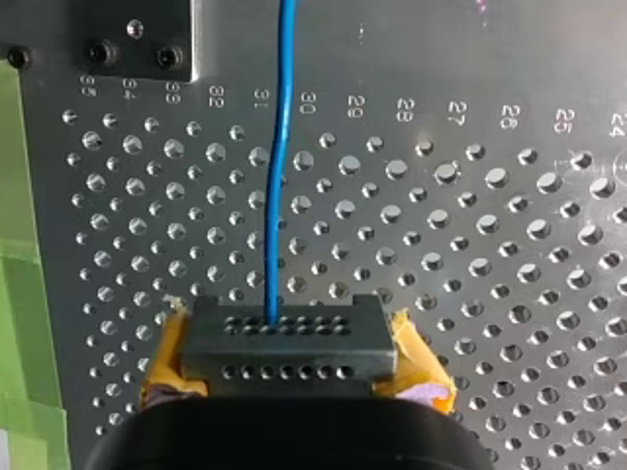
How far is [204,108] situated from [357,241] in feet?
0.293

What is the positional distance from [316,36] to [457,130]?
0.068 metres

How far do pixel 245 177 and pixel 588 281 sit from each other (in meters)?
0.154

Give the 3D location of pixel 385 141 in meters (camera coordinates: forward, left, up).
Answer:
(0.249, -0.030, 0.039)

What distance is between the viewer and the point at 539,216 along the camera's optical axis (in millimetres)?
250

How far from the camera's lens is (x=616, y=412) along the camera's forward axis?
277mm

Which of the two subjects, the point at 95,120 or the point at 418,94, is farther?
the point at 95,120

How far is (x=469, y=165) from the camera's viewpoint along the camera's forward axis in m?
0.247

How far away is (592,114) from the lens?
234 millimetres

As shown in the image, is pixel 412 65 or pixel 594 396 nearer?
pixel 412 65

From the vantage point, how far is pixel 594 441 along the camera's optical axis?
0.284 metres

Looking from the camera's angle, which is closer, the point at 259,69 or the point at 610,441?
the point at 259,69

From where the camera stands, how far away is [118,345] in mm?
310

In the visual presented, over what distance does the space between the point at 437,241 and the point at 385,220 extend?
2.5 cm

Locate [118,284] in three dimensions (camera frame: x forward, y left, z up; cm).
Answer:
(29.6, 10.0, -2.6)

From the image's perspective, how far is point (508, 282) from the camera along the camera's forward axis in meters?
0.263

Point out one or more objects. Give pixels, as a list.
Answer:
- blue cable [275, 177]

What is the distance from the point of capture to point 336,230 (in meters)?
0.266
